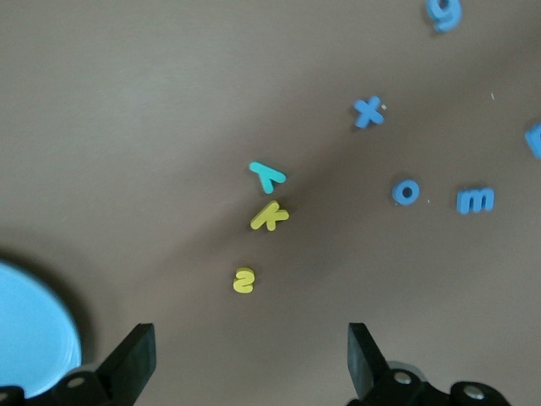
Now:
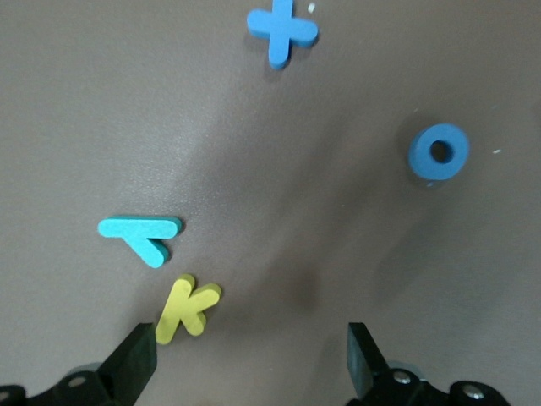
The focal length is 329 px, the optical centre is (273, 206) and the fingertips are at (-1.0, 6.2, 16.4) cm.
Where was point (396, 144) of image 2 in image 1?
[390, 181]
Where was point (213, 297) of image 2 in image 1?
[285, 216]
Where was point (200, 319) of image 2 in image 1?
[275, 224]
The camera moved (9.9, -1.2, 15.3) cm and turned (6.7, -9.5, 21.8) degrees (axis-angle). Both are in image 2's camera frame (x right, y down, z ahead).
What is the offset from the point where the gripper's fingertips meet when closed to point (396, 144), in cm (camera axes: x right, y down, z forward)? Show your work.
Same point in image 1: (390, 181)
Lens distortion: small
Without the rotation = (390, 181) rotated by (-6.7, 9.5, -21.8) degrees = (441, 163)
Parallax in x = 441 - 396 = 45 px
Pixels from centre = 441 - 273 = 168 px
Depth = (focal length * move right - pixels from centre * move ahead) / parallax = (329 * 9.9 - 168 * 15.3) / 45 = (3257.1 - 2570.4) / 45 = 686.7 / 45 = 15.3 cm
Right of the camera = (x - centre x) * depth / focal length = (396 - 273) * 15.3 / 329 = 5.7 cm
Down from the camera = (y - centre y) * depth / focal length = (144 - 206) * 15.3 / 329 = -2.9 cm
From the fingertips = (right, down, depth) - fingertips = (5.7, -2.9, 15.3) - (-1.0, 6.2, 16.4) = (6.7, -9.1, -1.1) cm
If I closed now, would that point be between the fingertips? no
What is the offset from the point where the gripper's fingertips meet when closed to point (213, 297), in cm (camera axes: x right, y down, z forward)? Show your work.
Same point in image 1: (285, 216)
Lens distortion: small
Without the rotation = (285, 216) rotated by (-6.7, 9.5, -21.8) degrees = (350, 239)
Parallax in x = 350 - 213 = 137 px
Pixels from centre = 350 - 273 = 77 px
Depth = (focal length * move right - pixels from centre * move ahead) / parallax = (329 * 9.9 - 77 * 15.3) / 137 = (3257.1 - 1178.1) / 137 = 2079 / 137 = 15.2 cm
Right of the camera = (x - centre x) * depth / focal length = (213 - 273) * 15.2 / 329 = -2.8 cm
Down from the camera = (y - centre y) * depth / focal length = (297 - 206) * 15.2 / 329 = 4.2 cm
From the fingertips = (right, down, depth) - fingertips = (-2.8, 4.2, 15.2) - (-1.0, 6.2, 16.4) = (-1.8, -2.0, -1.2) cm
If I closed now, would that point be between the fingertips? no
